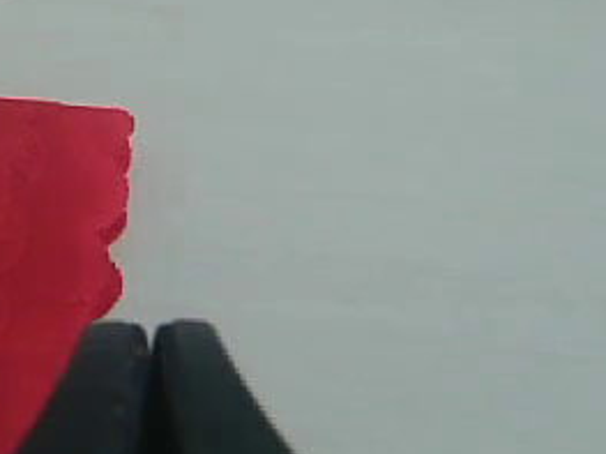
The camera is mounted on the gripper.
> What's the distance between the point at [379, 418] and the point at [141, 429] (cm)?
27.9
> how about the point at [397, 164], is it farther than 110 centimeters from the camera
No
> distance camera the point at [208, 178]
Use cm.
44.8
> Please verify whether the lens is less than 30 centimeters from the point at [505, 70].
No
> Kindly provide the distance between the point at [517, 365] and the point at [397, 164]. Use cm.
10.9
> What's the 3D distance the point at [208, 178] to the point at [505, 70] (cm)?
17.5
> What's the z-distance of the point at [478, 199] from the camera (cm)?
46.7
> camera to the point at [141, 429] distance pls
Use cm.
9.6
